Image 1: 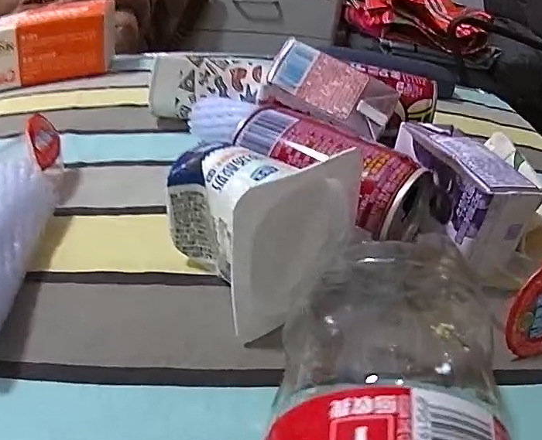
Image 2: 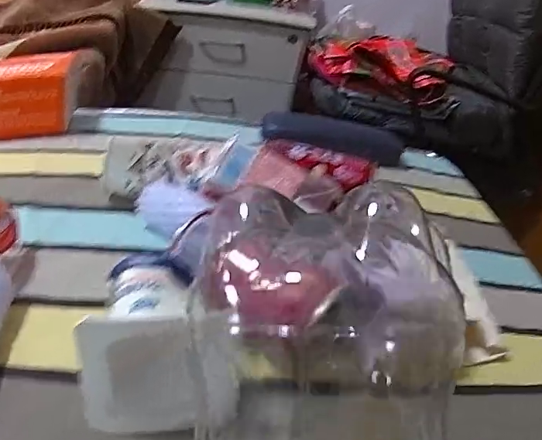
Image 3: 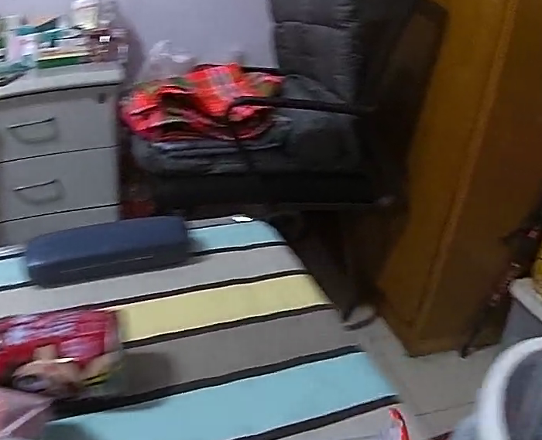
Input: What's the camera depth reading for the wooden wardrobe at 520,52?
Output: 74.3 centimetres
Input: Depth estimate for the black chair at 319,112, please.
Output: 88.4 centimetres
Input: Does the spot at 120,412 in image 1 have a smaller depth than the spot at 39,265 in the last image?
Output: Yes
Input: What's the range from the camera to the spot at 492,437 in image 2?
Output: 20.1 centimetres
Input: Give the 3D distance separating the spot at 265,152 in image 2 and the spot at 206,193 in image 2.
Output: 4.5 centimetres
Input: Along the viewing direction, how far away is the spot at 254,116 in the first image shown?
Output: 21.8 centimetres
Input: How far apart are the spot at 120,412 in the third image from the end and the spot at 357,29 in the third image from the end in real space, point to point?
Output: 98.5 centimetres
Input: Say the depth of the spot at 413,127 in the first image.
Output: 22.4 centimetres
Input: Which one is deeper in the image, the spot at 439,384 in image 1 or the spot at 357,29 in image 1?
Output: The spot at 357,29 in image 1
